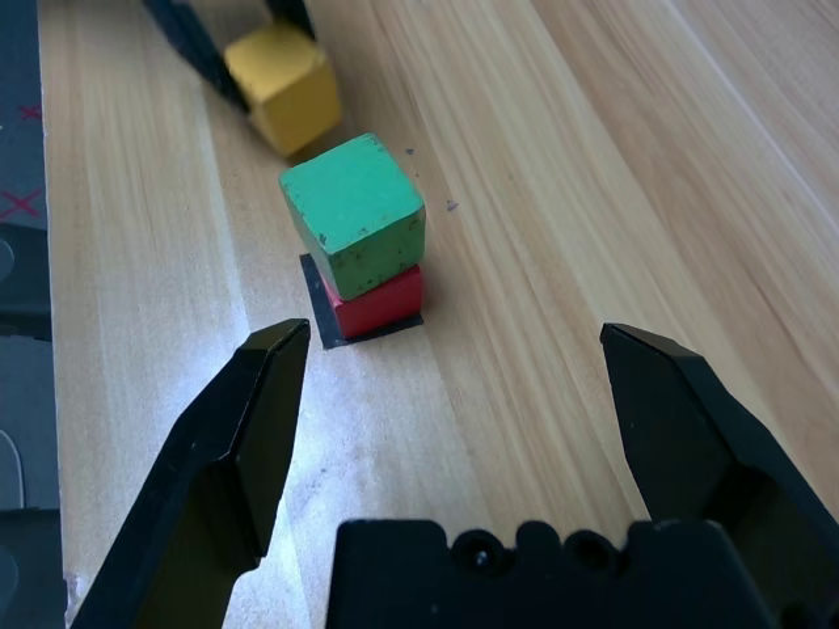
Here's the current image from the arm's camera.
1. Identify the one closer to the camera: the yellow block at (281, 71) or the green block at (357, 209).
the green block
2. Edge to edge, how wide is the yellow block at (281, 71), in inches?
~1.7 in
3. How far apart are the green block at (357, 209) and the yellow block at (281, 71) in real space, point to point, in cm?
~11.1 cm
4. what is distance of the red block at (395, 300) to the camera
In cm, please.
~22.9 cm
